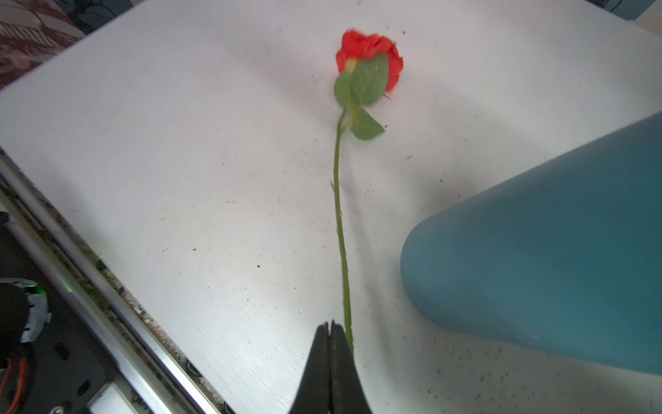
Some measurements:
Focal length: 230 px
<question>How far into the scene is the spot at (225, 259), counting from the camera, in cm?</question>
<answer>22.9 centimeters</answer>
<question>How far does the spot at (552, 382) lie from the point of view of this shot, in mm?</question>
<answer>207 millimeters</answer>
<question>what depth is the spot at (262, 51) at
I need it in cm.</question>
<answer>31.6 centimeters</answer>
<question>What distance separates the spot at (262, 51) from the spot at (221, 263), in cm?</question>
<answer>26.4 centimeters</answer>
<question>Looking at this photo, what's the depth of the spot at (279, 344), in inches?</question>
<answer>8.2 inches</answer>
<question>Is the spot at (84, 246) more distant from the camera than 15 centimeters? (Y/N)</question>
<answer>Y</answer>
